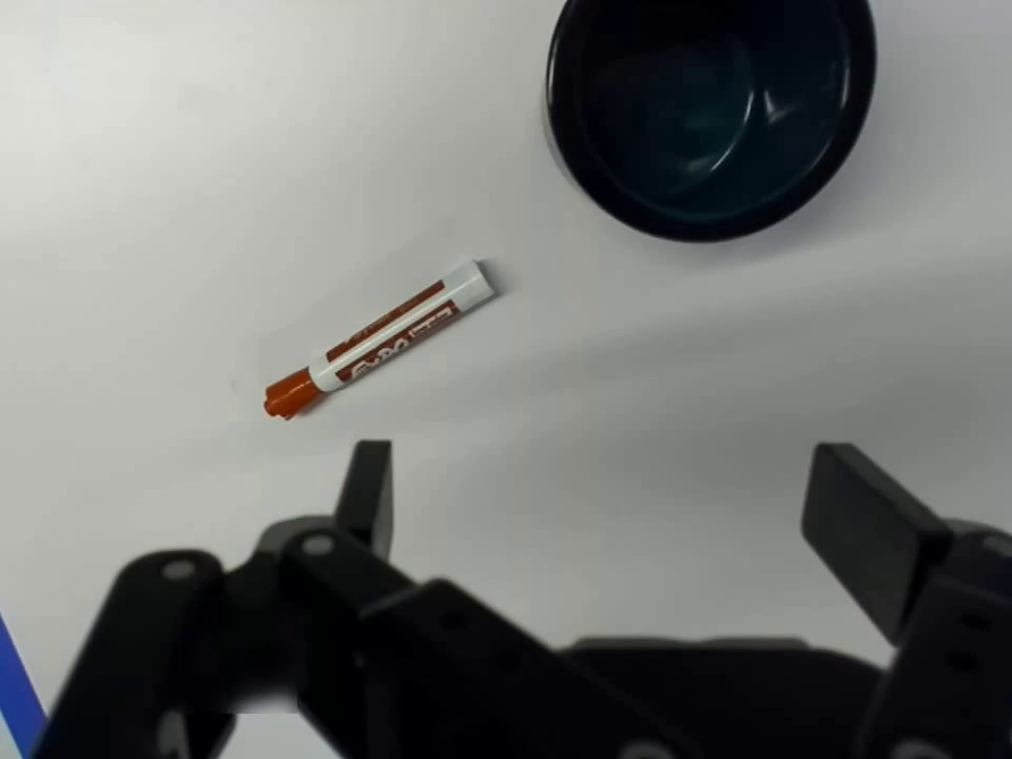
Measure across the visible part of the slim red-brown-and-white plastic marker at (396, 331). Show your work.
Actual size ≈ 12.2 cm
Opposite edges: (268, 413), (484, 276)
Size in the image = √((484 − 268)² + (413 − 276)²) = 256 px
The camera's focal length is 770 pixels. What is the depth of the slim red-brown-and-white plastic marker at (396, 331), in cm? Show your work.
Depth = focal length × actual size ÷ size in the image = 770 × 12.2 ÷ 256 = 36.7 cm
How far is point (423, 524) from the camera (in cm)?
39.3
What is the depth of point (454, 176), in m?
0.346
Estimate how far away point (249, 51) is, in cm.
33.4
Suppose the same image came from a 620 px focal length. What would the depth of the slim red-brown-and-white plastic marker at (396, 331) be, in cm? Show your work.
Depth = focal length × actual size ÷ size in the image = 620 × 12.2 ÷ 256 = 29.5 cm
